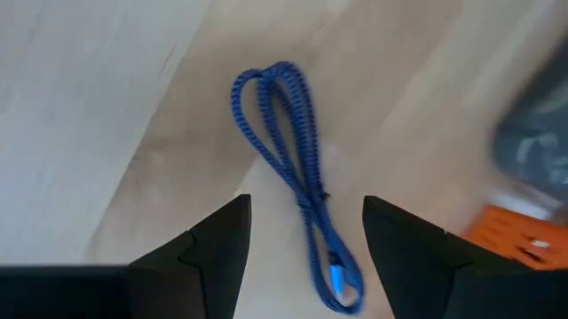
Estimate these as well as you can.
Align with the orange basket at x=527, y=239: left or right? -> Right.
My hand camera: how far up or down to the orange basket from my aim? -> 3.9cm down.
